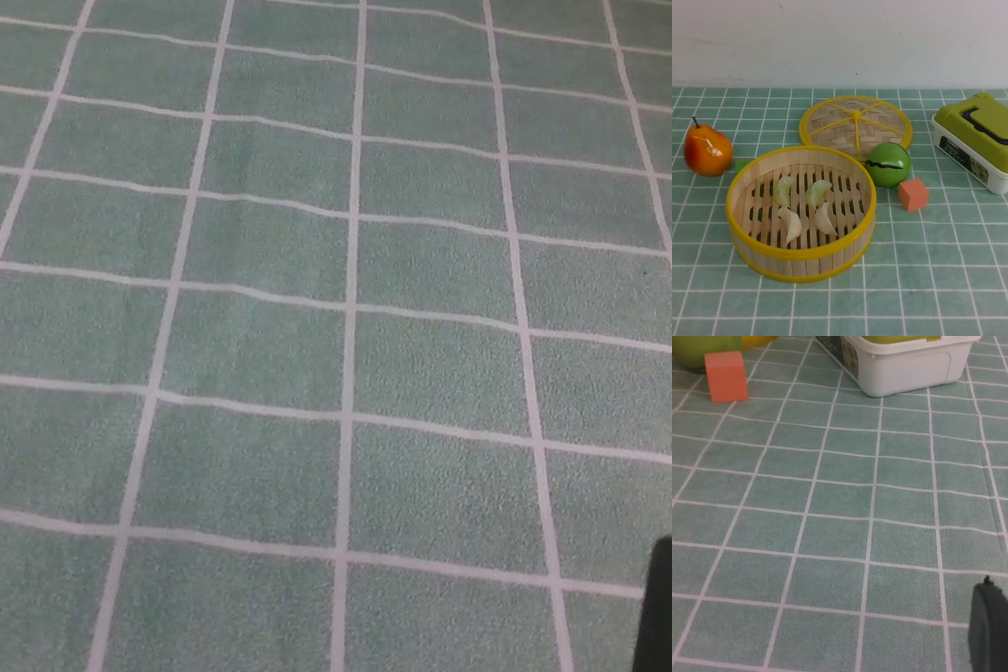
- How far away from the viewer does the surface at (135, 555) sit?
- Approximately 23.8 centimeters
- The surface at (12, 561) and the surface at (215, 221): distance?
- Approximately 12.5 centimeters
- I want to know how far the surface at (131, 116) is from the camera.
- Approximately 35.2 centimeters
- Which of these two is further from the camera: the surface at (628, 547), the surface at (104, 92)?
- The surface at (104, 92)
- is the surface at (12, 561) more distant from the lens than the surface at (567, 402)
Reply YES or NO.
- NO
- Tell me the distance between the camera and the surface at (215, 221).
- Approximately 32.1 centimeters
- How distant is the surface at (131, 116) from the surface at (567, 402)?
- Approximately 16.5 centimeters
